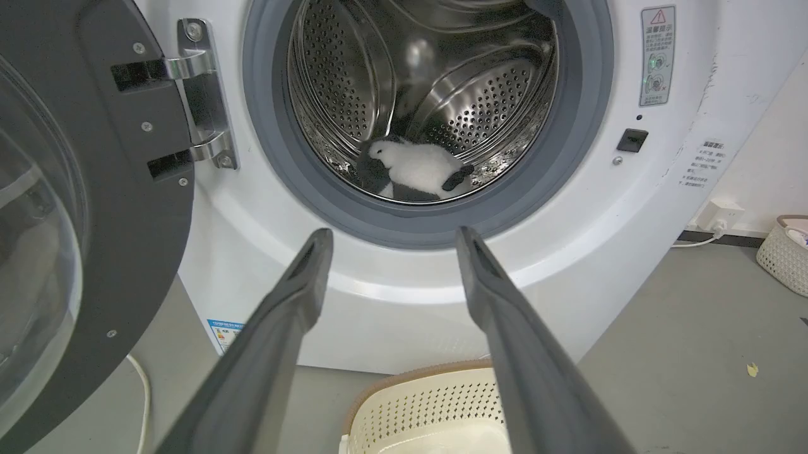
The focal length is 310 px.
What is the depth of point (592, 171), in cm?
31.4
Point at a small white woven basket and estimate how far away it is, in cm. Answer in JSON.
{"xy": [427, 412], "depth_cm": 47.6}
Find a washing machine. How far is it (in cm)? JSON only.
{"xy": [197, 109], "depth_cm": 29.8}
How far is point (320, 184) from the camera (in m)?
0.37
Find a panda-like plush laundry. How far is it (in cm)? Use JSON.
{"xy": [411, 172], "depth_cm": 52.6}
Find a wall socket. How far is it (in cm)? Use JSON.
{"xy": [722, 210], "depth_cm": 87.5}
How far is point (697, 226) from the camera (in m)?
0.93
